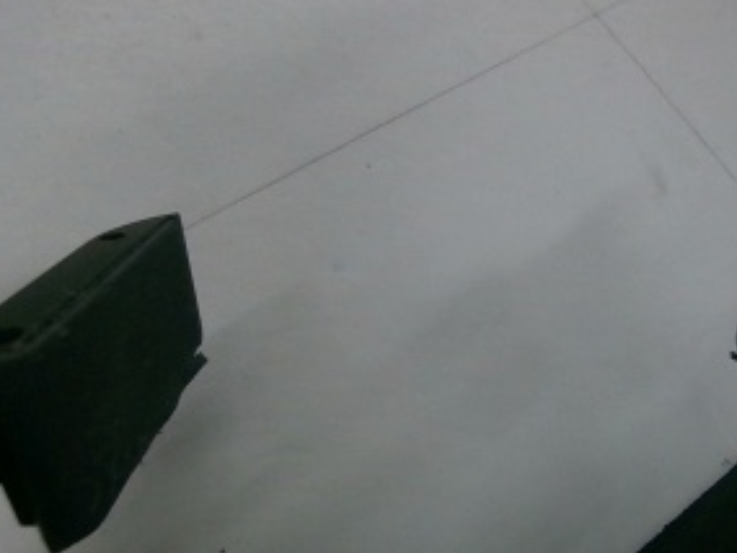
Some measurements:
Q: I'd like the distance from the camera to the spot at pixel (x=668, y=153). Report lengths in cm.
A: About 13.4 cm
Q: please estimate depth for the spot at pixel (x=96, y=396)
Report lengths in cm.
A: About 6.9 cm
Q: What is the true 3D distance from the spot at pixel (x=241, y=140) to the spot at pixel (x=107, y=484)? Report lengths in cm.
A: About 8.2 cm
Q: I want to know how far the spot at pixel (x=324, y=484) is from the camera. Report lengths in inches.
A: About 4.3 in
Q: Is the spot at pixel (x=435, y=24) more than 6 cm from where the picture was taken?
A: Yes
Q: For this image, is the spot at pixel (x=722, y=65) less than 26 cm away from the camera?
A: Yes
